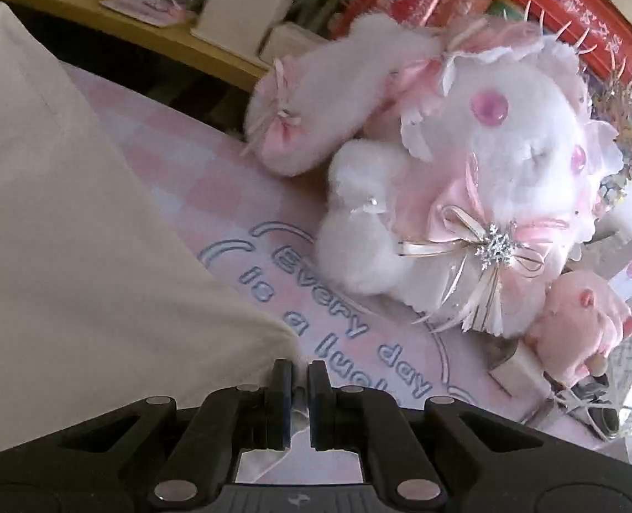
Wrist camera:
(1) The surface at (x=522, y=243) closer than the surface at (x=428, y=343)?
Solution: yes
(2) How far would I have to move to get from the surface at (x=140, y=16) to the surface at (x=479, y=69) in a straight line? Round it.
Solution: 25 cm
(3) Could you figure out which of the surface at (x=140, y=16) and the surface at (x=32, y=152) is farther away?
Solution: the surface at (x=140, y=16)
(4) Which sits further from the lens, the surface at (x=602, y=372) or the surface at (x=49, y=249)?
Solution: the surface at (x=602, y=372)
